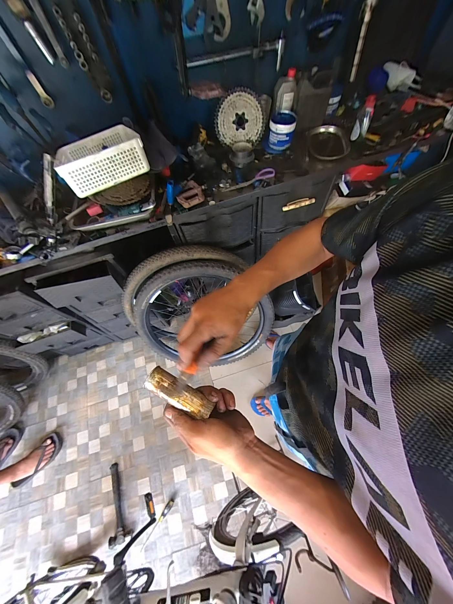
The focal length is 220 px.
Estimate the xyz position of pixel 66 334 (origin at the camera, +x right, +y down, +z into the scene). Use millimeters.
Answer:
(-860, 172, 1174)

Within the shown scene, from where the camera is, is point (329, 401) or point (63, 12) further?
point (63, 12)

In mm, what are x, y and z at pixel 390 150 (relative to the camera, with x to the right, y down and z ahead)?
(633, -584, 844)

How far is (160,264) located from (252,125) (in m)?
0.677

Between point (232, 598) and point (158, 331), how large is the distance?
1016mm

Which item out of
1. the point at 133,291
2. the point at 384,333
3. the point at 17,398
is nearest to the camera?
the point at 384,333

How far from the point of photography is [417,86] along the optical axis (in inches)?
35.00

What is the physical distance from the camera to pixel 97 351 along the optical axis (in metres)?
1.521

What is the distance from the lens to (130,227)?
2.628 ft

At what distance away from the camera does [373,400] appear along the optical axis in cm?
21.0

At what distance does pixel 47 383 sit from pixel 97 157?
4.859 feet

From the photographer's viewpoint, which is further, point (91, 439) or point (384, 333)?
point (91, 439)

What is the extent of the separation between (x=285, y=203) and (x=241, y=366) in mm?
957

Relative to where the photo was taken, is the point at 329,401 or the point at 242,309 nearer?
the point at 329,401

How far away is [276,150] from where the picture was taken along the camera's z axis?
91.9cm

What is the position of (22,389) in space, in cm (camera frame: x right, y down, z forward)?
(-128.2, 54.7, 137.6)

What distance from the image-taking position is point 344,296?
11.25 inches

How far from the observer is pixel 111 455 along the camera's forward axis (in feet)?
4.080

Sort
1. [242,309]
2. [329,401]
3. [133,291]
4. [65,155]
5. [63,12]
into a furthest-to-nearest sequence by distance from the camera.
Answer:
1. [133,291]
2. [65,155]
3. [63,12]
4. [242,309]
5. [329,401]

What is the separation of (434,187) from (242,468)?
370 mm

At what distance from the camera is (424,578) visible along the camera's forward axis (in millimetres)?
166

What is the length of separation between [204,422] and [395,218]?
33.4 centimetres

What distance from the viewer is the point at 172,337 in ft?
4.522
